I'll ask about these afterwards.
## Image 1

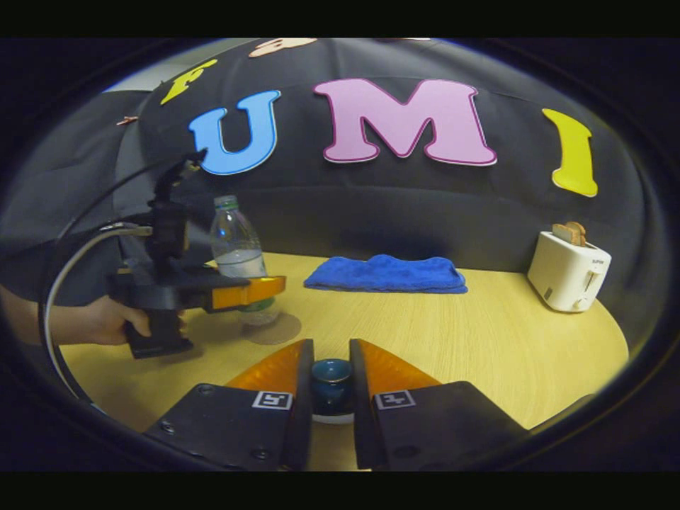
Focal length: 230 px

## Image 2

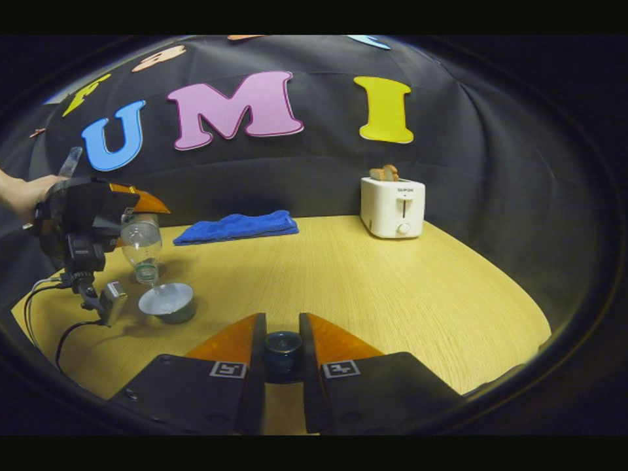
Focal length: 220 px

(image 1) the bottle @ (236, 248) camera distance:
0.260 m
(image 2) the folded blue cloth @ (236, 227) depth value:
0.572 m
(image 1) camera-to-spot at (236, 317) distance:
0.383 m
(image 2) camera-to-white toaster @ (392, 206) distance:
0.439 m
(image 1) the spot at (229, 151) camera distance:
0.505 m
